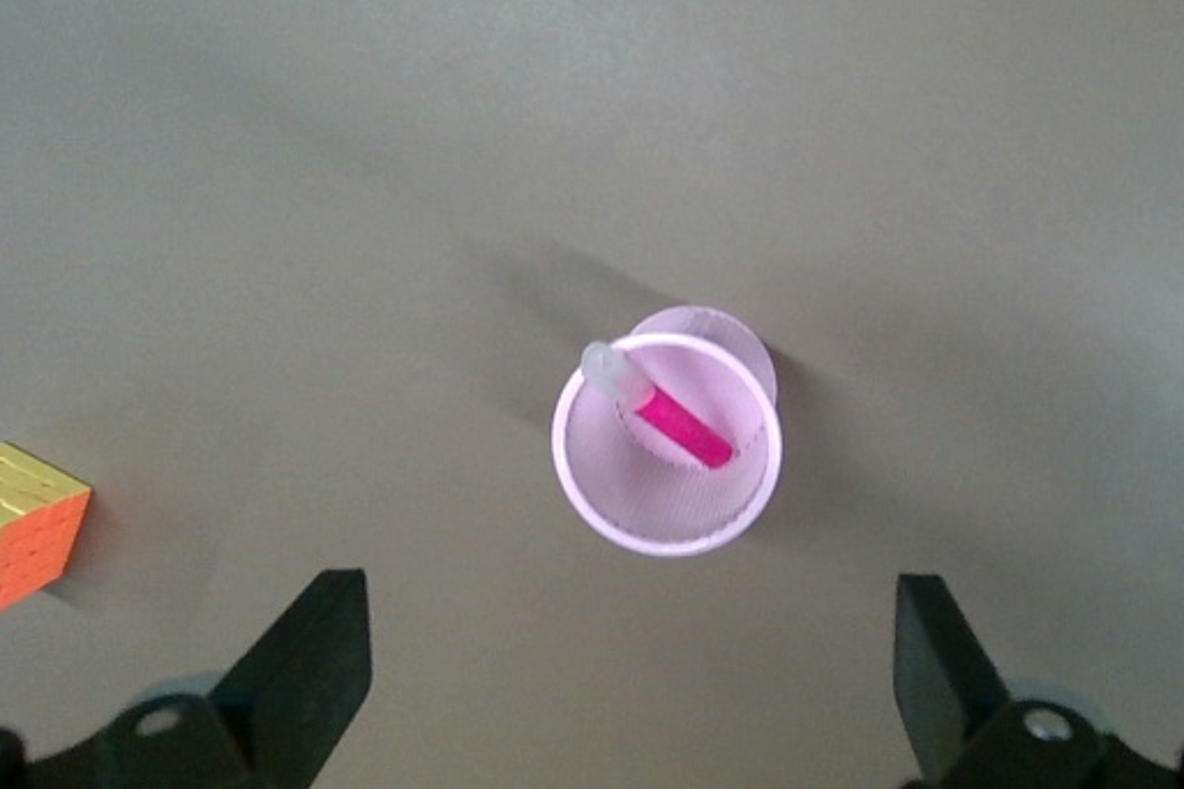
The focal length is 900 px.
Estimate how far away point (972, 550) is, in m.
0.434
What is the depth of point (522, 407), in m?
0.454
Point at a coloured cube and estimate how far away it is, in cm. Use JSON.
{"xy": [12, 508], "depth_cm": 45.2}
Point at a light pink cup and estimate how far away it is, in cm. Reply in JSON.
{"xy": [638, 487], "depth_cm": 40.1}
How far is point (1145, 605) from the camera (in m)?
0.427
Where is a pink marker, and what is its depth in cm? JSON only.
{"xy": [605, 365], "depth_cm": 32.8}
